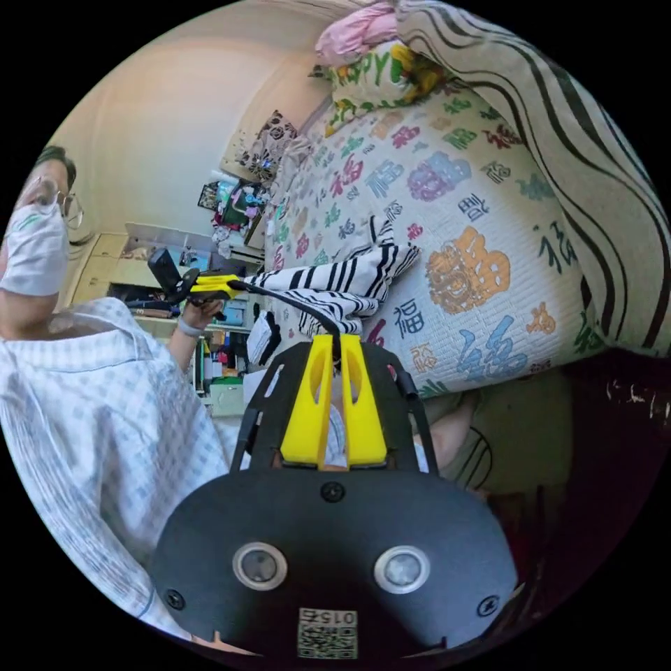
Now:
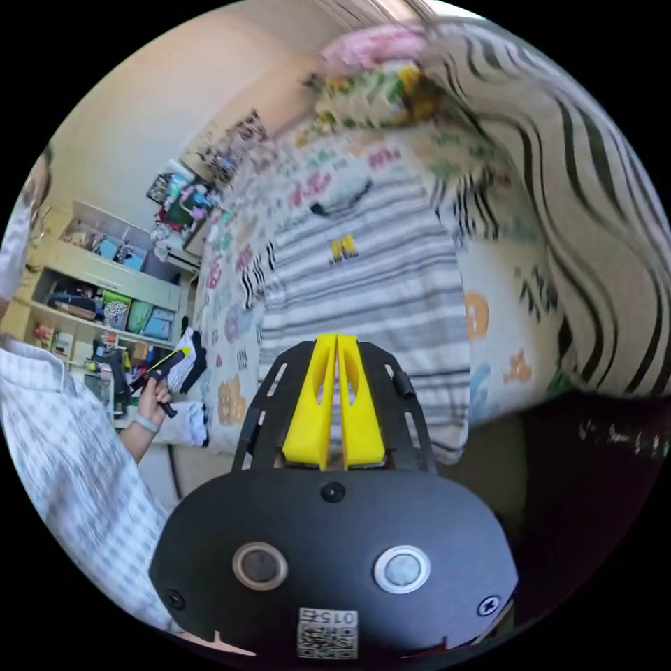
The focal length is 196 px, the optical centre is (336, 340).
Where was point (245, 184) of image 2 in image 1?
[290, 179]
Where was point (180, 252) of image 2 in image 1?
[243, 248]
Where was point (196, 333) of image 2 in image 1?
[270, 313]
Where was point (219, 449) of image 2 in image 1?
hidden
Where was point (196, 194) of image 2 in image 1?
[246, 196]
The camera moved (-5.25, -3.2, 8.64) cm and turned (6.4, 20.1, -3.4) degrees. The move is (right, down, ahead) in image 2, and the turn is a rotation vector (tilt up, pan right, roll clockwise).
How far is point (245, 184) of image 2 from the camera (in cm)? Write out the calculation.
Match in image 1: (290, 179)
Lens distortion: too large to triangulate
Depth ≈ 103.6 cm
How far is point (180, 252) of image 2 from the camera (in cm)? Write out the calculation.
Match in image 1: (243, 248)
Lens distortion: too large to triangulate
Depth ≈ 159.8 cm
